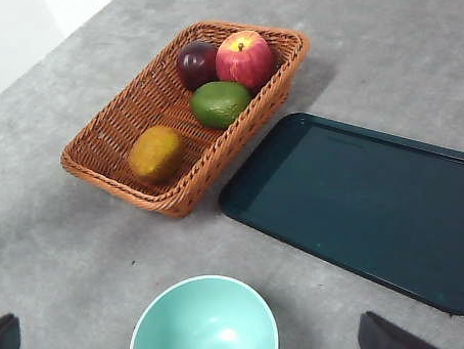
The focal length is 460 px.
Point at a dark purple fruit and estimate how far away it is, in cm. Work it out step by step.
Location: (195, 59)
Edge pixels: (177, 66), (215, 65)
Size in the image = sqrt((215 - 177)^2 + (66 - 65)^2) = 38 px
Physical size ≈ 5.0 cm
Distance from the camera = focal length * physical size / size in the image = 460 * 5.0 / 38 = 60.5 cm
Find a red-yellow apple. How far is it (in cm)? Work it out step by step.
Location: (245, 58)
Edge pixels: (237, 81), (257, 32)
Size in the image = sqrt((257 - 237)^2 + (81 - 32)^2) = 53 px
Physical size ≈ 6.4 cm
Distance from the camera = focal length * physical size / size in the image = 460 * 6.4 / 53 = 55.5 cm
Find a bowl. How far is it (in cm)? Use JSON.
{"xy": [204, 341], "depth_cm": 40.9}
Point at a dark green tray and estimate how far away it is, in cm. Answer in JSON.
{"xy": [409, 213], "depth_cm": 42.9}
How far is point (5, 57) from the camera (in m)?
1.457
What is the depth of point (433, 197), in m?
0.432
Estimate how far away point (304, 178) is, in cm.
49.1
